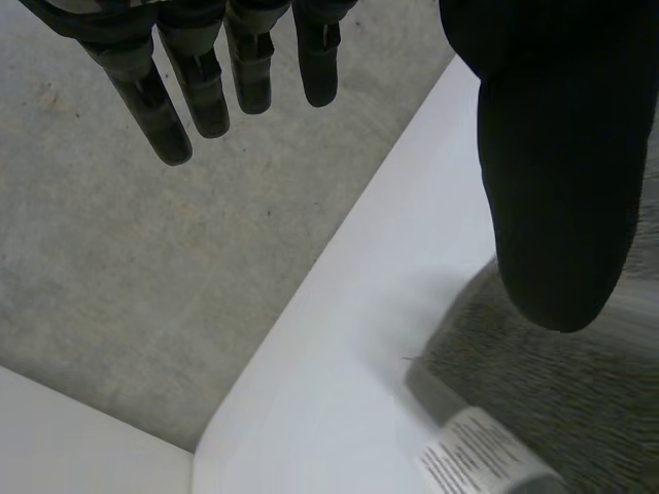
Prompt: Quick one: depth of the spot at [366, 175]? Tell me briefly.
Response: In camera coordinates, the spot at [366, 175] has a depth of 63.1 centimeters.

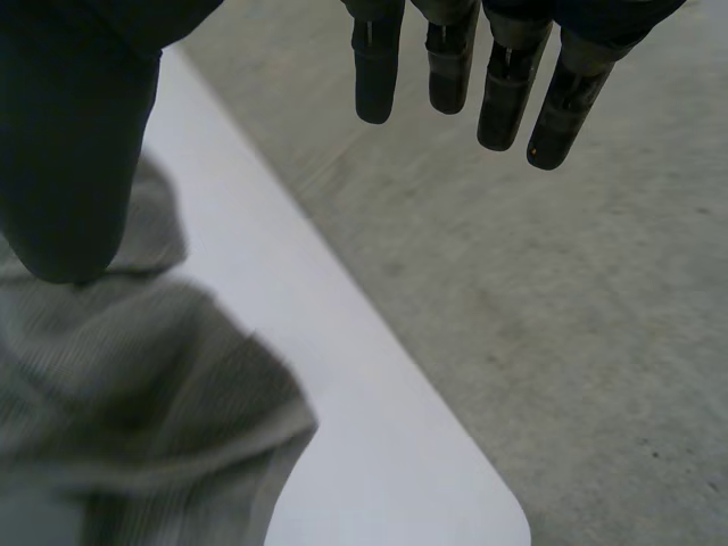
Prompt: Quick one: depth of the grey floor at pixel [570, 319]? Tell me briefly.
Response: In camera coordinates, the grey floor at pixel [570, 319] has a depth of 63.7 centimeters.

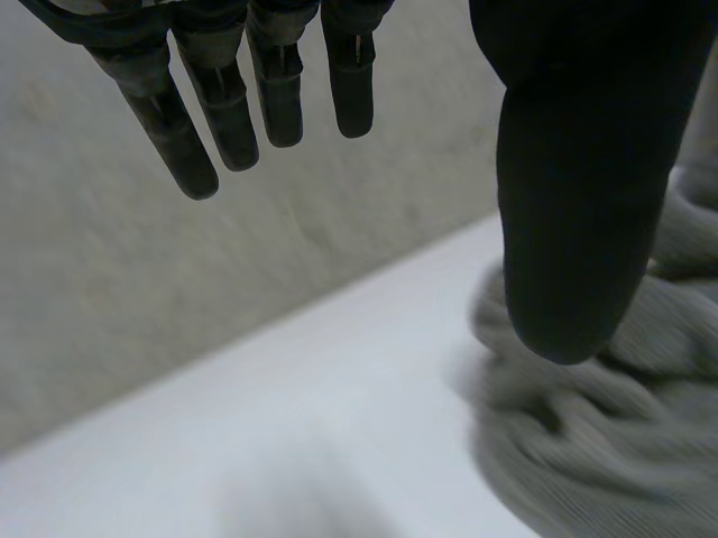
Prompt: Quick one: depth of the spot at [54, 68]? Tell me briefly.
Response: In camera coordinates, the spot at [54, 68] has a depth of 54.7 centimeters.

